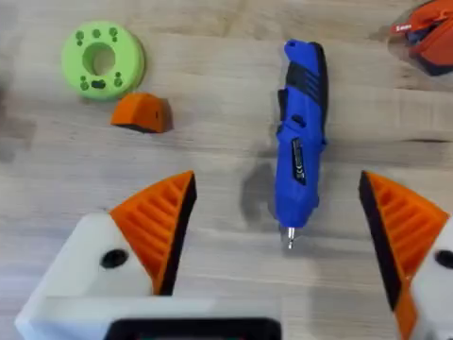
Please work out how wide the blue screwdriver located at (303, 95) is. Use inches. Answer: 2.0 in
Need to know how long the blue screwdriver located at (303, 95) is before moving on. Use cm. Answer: 19.8 cm
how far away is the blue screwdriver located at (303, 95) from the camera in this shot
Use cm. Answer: 36.5 cm
